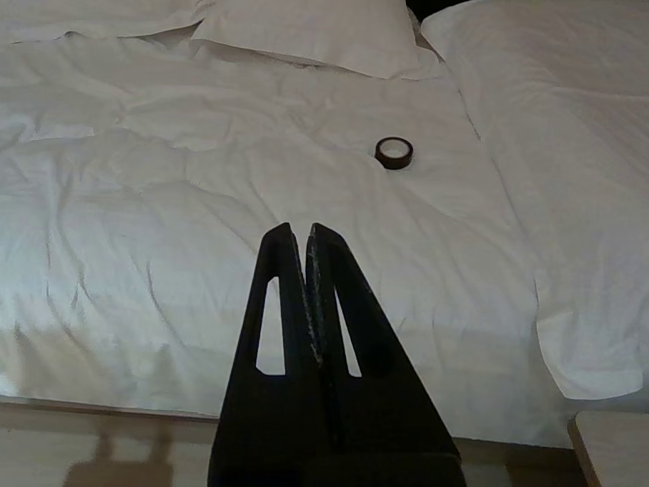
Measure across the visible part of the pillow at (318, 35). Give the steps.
Actual size ≈ 41.7 cm
Opposite edges: (194, 33), (414, 38)
Size in pixels = sqrt((414 - 194)^2 + (38 - 33)^2) = 220 px
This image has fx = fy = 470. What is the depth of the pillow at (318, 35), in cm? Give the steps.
Depth = focal length * actual size / size in pixels = 470 * 41.7 / 220 = 89.1 cm
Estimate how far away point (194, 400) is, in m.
0.621
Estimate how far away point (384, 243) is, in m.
0.562
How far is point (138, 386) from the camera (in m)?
0.612
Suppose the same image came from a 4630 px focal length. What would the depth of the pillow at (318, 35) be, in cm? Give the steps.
Depth = focal length * actual size / size in pixels = 4630 * 41.7 / 220 = 877.6 cm
